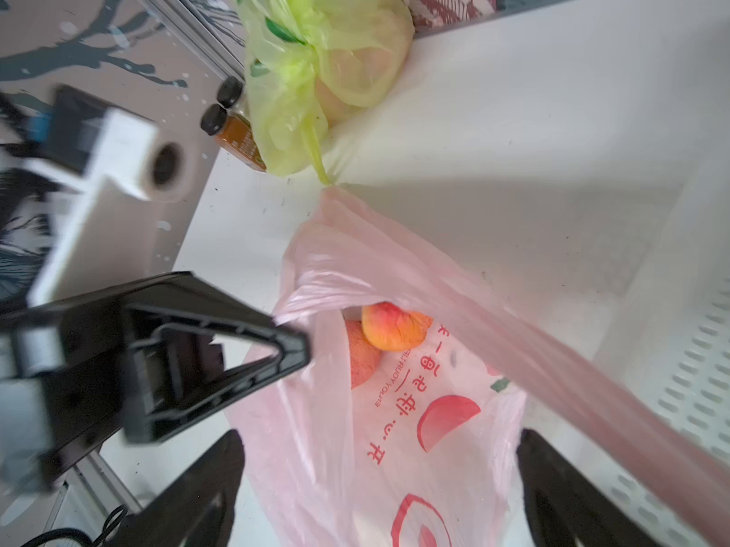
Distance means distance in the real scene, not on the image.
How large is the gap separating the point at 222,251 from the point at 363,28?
0.383 meters

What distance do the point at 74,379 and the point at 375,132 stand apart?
399mm

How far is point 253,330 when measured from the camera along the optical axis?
0.148 m

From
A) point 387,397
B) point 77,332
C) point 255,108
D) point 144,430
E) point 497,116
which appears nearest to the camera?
point 77,332

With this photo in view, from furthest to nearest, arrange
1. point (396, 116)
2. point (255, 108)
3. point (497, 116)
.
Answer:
point (396, 116), point (255, 108), point (497, 116)

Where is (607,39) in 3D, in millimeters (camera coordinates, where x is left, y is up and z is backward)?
(-251, 225, -302)

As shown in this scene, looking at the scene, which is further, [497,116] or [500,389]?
[497,116]

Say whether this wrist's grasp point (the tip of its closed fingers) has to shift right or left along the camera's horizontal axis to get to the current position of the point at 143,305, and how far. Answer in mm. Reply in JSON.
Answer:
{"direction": "left", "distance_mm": 100}

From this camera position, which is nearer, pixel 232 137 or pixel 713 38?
pixel 713 38

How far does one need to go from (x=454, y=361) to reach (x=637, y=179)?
0.717ft

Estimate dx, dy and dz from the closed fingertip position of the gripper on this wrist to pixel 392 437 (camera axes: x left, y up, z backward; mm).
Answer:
(-21, -92, -188)

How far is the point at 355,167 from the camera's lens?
0.431m

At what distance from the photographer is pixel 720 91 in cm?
24.2

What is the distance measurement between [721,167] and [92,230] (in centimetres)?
41.4

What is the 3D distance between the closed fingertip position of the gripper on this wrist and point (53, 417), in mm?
124

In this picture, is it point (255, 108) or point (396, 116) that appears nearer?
point (255, 108)

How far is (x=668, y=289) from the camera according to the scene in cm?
22.5

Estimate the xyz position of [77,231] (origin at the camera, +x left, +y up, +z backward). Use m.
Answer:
(0.120, 0.016, -0.134)

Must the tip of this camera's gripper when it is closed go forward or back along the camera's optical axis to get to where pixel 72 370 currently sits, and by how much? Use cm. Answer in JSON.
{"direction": "forward", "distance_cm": 3.1}

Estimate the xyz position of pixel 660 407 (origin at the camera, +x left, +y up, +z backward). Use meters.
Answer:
(-0.209, -0.088, -0.208)

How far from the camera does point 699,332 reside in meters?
0.207

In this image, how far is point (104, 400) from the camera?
0.141 metres

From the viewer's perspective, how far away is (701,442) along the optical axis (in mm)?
194

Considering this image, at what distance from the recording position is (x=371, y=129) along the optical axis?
437 mm

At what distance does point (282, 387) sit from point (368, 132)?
36.5 cm

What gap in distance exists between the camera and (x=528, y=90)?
0.331m

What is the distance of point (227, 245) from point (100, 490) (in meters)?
0.410
